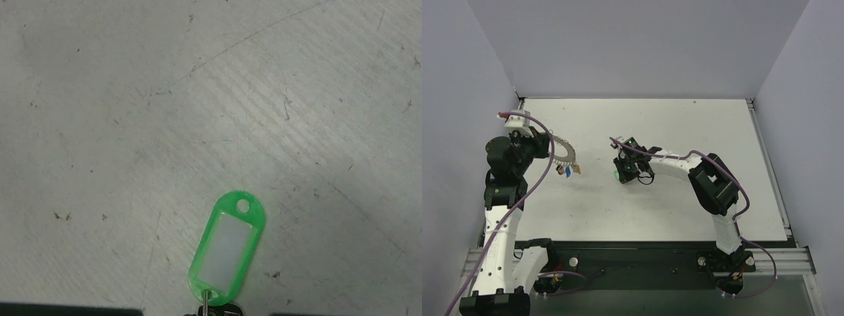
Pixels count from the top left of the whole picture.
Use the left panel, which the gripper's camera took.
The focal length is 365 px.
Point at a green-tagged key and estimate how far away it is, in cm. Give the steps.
Pixel: (229, 247)
Endpoints: (209, 291), (248, 193)
Size in the image = √((248 − 209)² + (291 − 193)²) = 105 px
Physical size ≈ 4.3 cm
Distance from the camera = focal length × physical size ÷ size in the image = 365 × 4.3 ÷ 105 = 14.9 cm
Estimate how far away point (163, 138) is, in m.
0.163
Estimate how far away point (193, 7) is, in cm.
16.4
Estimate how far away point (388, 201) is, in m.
0.135
